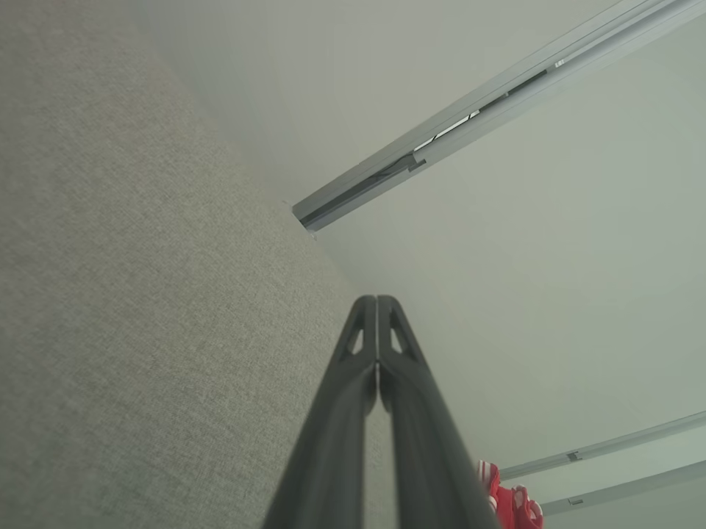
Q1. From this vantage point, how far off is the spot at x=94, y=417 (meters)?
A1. 0.14 m

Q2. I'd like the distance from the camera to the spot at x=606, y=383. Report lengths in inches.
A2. 34 in

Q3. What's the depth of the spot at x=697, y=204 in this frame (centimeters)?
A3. 60 cm

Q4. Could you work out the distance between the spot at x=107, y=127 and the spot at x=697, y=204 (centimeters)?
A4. 87 cm

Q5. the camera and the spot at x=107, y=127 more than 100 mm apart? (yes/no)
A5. yes

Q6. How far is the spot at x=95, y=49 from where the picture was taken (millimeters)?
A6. 256 mm

